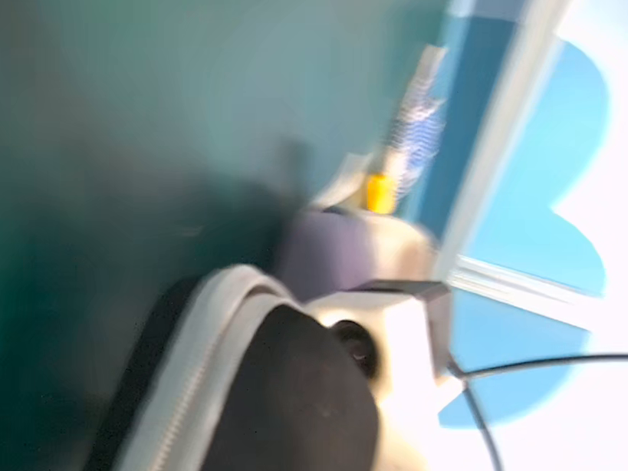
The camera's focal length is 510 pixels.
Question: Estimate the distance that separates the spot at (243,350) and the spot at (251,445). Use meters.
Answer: approx 0.02m

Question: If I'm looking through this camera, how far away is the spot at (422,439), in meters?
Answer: Close to 0.15m.

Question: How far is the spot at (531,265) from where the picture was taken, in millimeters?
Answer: Roughly 854mm from the viewpoint.

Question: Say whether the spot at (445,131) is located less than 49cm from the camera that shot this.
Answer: No.

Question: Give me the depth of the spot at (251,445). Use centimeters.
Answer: It's roughly 10cm from the lens.

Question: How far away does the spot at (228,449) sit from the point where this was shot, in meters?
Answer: 0.09m from the camera.

